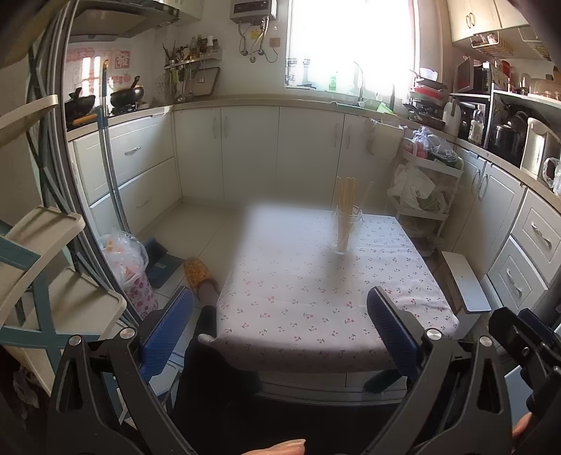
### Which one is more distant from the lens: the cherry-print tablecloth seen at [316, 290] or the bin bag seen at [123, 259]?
The bin bag.

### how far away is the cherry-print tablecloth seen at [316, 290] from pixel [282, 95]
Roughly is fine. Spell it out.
One thousand five hundred ninety-five millimetres.

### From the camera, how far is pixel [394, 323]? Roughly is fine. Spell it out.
Seventy-nine millimetres.

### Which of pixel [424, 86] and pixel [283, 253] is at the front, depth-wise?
Pixel [283, 253].

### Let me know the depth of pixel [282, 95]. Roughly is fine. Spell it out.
One thousand four hundred ninety-five millimetres.

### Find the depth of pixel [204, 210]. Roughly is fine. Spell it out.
One thousand five hundred twenty-eight millimetres.

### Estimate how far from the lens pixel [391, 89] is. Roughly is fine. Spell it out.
One thousand two hundred sixteen millimetres.

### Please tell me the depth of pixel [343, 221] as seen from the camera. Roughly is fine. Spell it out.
Five hundred one millimetres.

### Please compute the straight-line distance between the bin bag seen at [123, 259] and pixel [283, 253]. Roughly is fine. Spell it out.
Five hundred eighty-seven millimetres.

